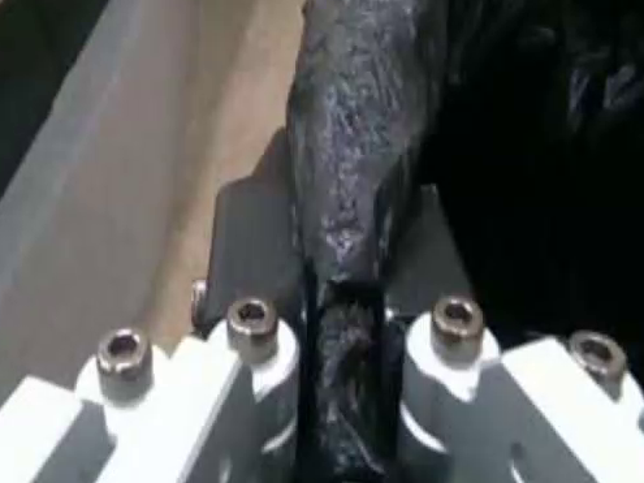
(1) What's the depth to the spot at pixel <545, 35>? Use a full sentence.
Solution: The spot at pixel <545, 35> is at a depth of 17.2 cm.
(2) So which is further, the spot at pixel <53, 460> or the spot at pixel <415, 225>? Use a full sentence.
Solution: Given the spot at pixel <53, 460> and the spot at pixel <415, 225>, the farther one from the lens is the spot at pixel <415, 225>.
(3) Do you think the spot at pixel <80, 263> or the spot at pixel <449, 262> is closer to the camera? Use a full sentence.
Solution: The spot at pixel <80, 263> and the spot at pixel <449, 262> differ in depth, and the closer of them is the spot at pixel <449, 262>.
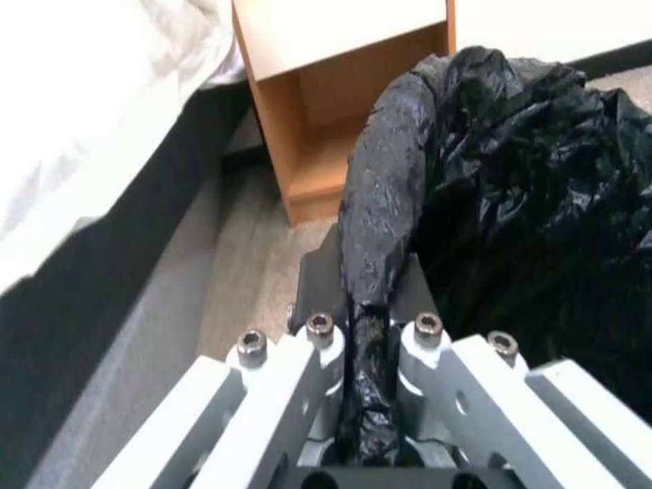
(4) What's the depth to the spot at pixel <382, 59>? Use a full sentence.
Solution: The spot at pixel <382, 59> is at a depth of 90.2 cm.
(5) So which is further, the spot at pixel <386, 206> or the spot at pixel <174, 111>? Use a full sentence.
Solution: Given the spot at pixel <386, 206> and the spot at pixel <174, 111>, the farther one from the lens is the spot at pixel <174, 111>.
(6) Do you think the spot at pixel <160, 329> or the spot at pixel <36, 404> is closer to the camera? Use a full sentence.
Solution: The spot at pixel <160, 329> and the spot at pixel <36, 404> differ in depth, and the closer of them is the spot at pixel <36, 404>.
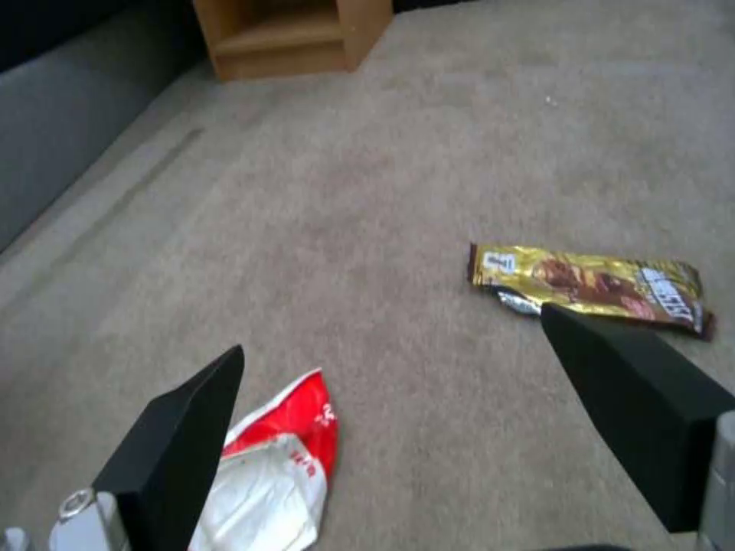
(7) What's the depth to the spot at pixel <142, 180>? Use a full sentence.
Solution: The spot at pixel <142, 180> is at a depth of 71.9 cm.
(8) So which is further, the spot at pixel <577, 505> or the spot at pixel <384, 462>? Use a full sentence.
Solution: Given the spot at pixel <577, 505> and the spot at pixel <384, 462>, the farther one from the lens is the spot at pixel <384, 462>.
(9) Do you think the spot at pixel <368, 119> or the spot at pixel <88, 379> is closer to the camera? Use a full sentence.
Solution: The spot at pixel <368, 119> and the spot at pixel <88, 379> differ in depth, and the closer of them is the spot at pixel <88, 379>.
